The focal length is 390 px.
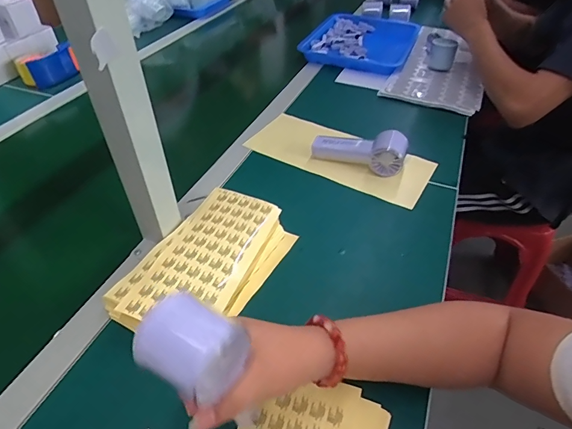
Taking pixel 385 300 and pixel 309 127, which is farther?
pixel 309 127

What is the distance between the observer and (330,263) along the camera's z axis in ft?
1.692

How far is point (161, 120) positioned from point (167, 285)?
2.188 m

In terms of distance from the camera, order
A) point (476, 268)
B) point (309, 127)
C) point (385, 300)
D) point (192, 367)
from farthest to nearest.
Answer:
point (476, 268) > point (309, 127) > point (385, 300) > point (192, 367)

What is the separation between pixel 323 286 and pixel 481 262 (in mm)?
1124

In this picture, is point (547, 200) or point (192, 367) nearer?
point (192, 367)

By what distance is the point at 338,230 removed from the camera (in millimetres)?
541

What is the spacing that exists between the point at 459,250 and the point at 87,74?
1.356 metres

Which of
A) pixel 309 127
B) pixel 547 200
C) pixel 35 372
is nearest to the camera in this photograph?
pixel 35 372

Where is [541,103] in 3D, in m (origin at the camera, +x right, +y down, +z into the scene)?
(0.446, -0.194, 0.677)

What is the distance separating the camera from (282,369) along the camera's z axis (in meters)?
0.301

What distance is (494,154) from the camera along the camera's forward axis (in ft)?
3.006

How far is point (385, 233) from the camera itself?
54.4 cm

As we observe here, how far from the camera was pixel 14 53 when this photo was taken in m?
0.891

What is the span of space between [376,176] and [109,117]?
0.413 meters

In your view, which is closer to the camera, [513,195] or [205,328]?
[205,328]

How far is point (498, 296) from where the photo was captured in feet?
4.801

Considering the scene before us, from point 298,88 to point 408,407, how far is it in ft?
2.511

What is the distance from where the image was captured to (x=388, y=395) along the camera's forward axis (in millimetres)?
369

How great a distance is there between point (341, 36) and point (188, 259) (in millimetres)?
843

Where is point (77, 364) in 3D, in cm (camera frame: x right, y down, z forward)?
(-20.8, 15.0, 38.3)

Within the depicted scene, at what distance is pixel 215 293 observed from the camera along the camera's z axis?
43.7 cm

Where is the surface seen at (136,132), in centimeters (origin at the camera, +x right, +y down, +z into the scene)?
(-15.4, -8.5, 40.0)
